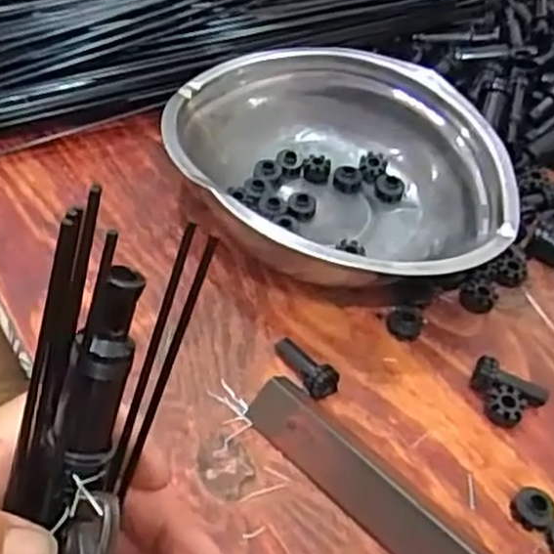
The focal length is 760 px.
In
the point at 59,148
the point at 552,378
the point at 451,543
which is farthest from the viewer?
the point at 59,148

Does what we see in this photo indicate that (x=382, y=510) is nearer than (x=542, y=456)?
Yes

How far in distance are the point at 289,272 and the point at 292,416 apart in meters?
0.095

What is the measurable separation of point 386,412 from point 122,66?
1.016 feet

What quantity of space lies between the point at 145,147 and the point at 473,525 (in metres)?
0.319

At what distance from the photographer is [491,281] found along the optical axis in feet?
1.564

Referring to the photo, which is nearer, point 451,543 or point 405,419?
point 451,543

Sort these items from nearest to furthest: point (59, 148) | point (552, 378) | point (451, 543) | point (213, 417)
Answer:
1. point (451, 543)
2. point (213, 417)
3. point (552, 378)
4. point (59, 148)

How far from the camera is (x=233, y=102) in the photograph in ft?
1.726

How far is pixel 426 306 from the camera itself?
46.7cm

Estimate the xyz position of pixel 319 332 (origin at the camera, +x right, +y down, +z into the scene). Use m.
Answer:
(0.024, 0.031, 0.448)

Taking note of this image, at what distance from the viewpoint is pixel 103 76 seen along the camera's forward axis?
53.9cm

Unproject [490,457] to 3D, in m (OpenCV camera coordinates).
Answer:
(0.109, 0.092, 0.412)

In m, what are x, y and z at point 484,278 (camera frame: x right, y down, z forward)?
(0.125, 0.000, 0.476)

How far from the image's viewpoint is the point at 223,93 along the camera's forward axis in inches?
20.55

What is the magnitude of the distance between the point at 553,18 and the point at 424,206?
231mm

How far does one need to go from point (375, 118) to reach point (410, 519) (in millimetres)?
271

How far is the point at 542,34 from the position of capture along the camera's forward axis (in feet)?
2.023

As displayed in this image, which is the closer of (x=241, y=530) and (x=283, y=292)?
(x=241, y=530)

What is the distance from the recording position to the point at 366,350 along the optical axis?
17.52 inches

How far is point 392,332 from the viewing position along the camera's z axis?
45.4cm

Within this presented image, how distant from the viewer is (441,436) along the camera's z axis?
16.33 inches

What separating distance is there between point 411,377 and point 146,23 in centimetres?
31.8
